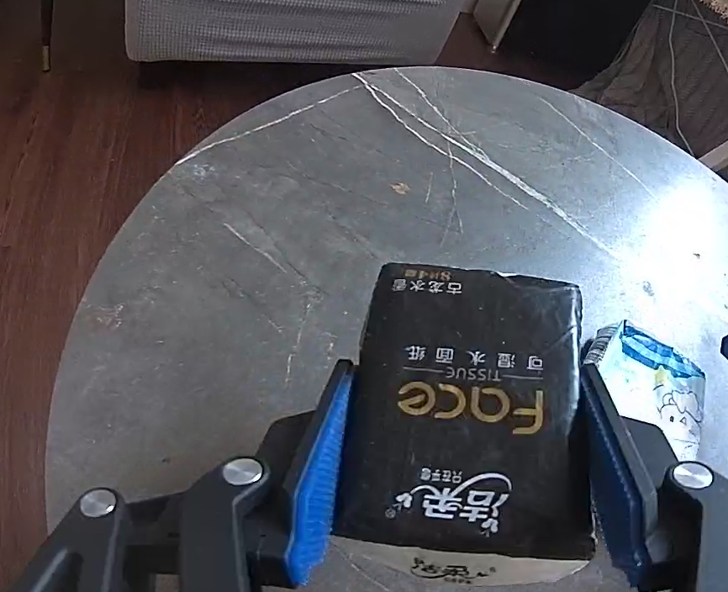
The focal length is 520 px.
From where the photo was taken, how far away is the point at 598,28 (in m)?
1.344

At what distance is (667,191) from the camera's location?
294 mm

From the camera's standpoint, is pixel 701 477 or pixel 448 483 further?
pixel 448 483

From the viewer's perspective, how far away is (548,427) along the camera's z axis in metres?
0.098

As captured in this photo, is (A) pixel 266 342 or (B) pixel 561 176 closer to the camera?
(A) pixel 266 342

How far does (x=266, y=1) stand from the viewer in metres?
0.807

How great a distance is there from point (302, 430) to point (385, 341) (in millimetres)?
31

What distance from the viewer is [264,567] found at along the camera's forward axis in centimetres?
7.0

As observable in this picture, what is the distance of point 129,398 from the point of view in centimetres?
15.4

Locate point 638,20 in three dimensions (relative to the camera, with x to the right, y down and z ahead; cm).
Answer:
(86.2, -89.2, 132.5)

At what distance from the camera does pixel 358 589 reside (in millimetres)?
137

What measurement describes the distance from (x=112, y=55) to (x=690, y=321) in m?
1.238

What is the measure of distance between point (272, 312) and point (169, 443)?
0.060m

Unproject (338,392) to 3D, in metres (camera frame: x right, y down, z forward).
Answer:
(-0.006, 0.020, 0.108)

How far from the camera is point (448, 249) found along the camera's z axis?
0.219 metres

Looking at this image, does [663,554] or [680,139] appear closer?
[663,554]

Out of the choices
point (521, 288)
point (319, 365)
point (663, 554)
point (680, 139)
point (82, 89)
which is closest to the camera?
point (663, 554)

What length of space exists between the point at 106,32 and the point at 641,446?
138.4 cm

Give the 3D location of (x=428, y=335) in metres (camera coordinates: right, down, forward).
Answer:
(0.015, 0.009, 0.118)

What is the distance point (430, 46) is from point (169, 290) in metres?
1.005

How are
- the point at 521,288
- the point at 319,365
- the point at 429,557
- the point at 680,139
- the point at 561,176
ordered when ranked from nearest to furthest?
the point at 429,557
the point at 521,288
the point at 319,365
the point at 561,176
the point at 680,139

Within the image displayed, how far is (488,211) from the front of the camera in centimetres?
23.9

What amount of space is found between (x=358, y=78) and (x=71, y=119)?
0.885 m
